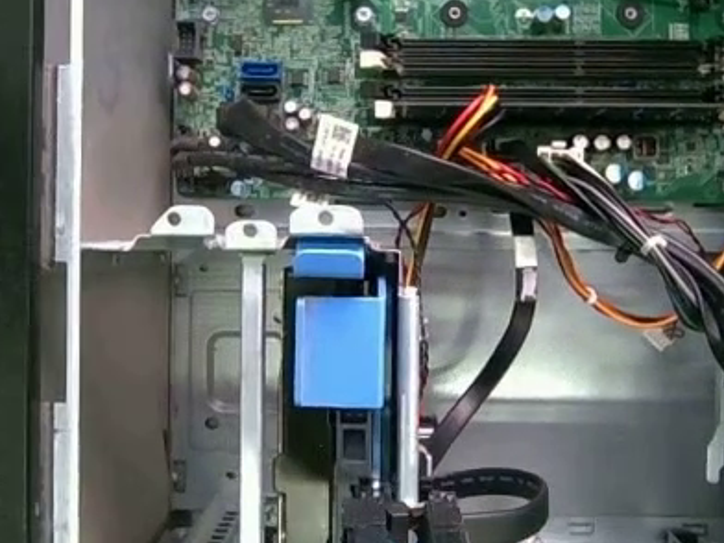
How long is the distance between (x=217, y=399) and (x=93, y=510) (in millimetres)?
106

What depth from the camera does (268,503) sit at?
0.602 ft

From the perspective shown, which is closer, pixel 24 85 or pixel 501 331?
pixel 24 85

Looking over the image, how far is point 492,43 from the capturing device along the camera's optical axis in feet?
0.996

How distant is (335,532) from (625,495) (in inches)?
7.85

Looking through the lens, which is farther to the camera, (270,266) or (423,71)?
(423,71)

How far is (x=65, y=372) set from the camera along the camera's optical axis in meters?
0.167

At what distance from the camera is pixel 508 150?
0.918 feet

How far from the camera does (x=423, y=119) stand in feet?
1.003

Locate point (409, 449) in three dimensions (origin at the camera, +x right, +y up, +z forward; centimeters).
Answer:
(1.2, -4.5, 18.7)

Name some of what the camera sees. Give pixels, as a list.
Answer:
- black flat cable (470, 399)

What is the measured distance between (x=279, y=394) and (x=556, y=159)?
0.519 ft

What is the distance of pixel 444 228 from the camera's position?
32.6 centimetres

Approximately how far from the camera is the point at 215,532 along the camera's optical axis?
0.299 m

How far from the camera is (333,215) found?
0.173 metres

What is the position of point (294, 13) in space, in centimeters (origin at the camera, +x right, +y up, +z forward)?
(-2.9, 11.1, 31.1)

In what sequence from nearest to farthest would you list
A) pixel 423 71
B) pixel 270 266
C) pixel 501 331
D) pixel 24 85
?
pixel 24 85
pixel 270 266
pixel 423 71
pixel 501 331
